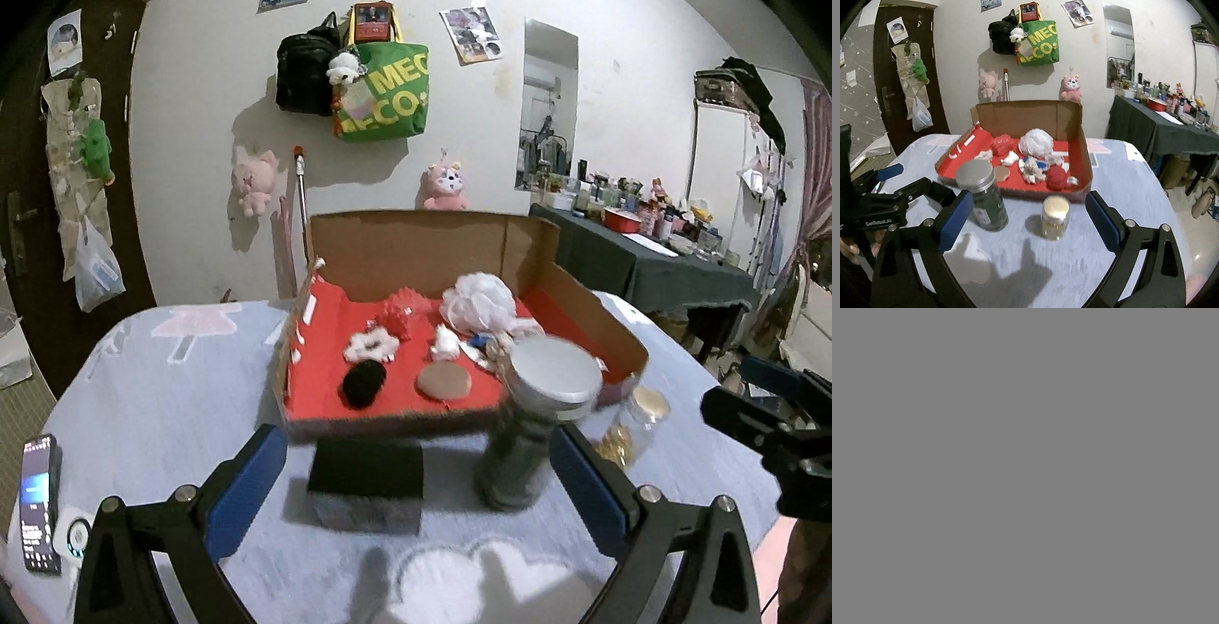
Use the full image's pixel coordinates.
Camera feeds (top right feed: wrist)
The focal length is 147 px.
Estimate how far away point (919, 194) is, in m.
0.13
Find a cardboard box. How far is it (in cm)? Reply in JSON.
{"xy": [1029, 113], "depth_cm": 46.1}
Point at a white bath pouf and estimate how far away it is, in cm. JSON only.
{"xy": [1035, 141], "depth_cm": 39.2}
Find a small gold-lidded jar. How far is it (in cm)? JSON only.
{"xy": [1055, 216], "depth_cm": 17.6}
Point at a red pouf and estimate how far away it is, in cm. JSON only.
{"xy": [1001, 144], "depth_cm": 41.4}
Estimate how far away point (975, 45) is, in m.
1.06
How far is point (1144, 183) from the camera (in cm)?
28.4
